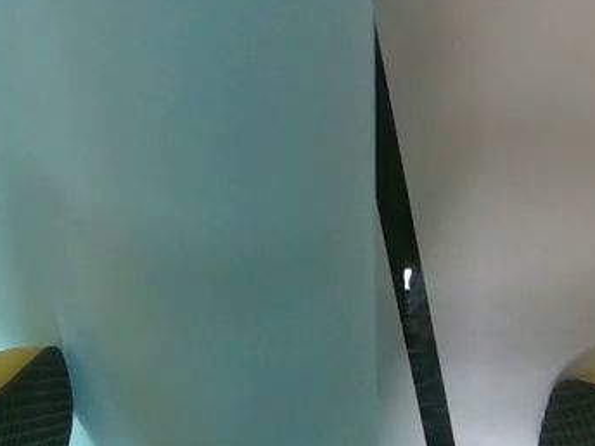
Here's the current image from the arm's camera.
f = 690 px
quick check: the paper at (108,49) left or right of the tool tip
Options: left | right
left

